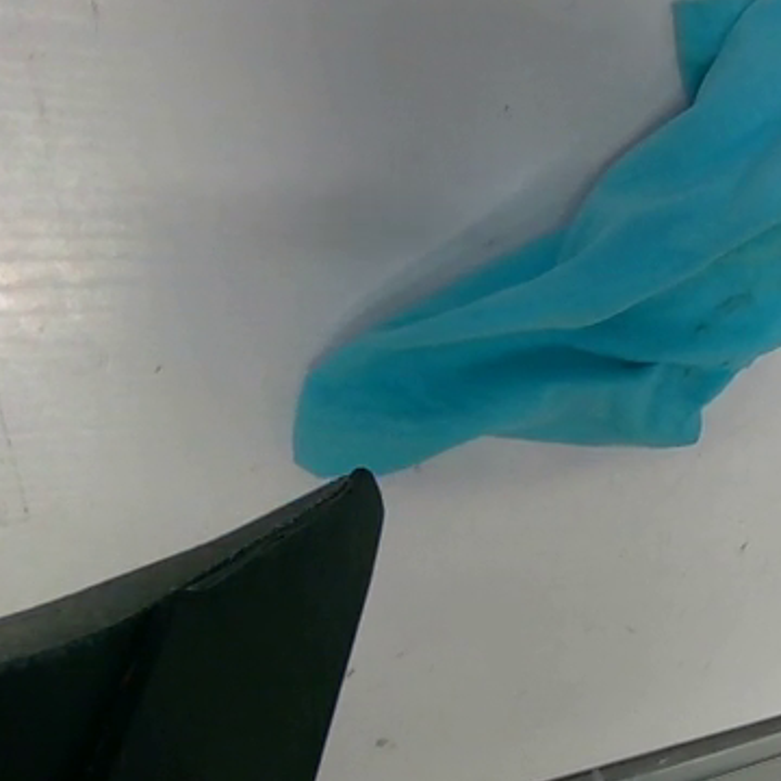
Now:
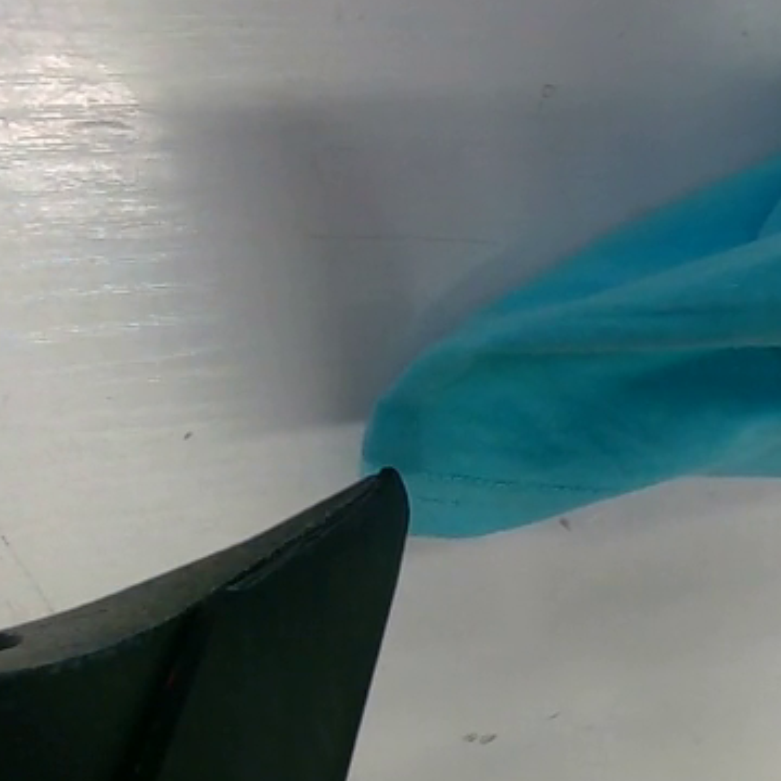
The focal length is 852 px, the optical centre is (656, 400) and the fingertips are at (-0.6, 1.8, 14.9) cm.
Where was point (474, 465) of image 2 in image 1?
[369, 423]
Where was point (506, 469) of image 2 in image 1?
[391, 425]
